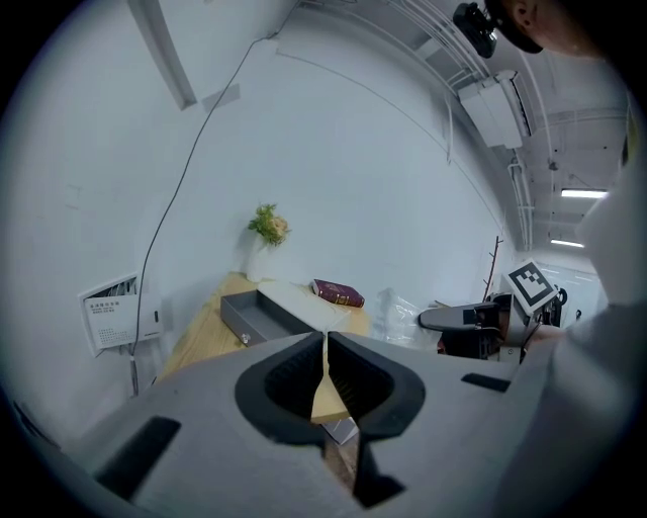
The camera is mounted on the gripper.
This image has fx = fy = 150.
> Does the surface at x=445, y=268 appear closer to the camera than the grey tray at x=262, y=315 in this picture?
nope
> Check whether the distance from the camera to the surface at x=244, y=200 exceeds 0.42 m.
yep
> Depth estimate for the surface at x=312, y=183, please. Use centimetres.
Close to 71.7 cm.
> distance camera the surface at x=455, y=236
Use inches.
The surface at x=455, y=236 sits about 47.5 in away.
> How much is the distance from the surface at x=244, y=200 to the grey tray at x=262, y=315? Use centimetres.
~51.6 cm
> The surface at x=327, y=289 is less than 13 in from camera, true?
nope
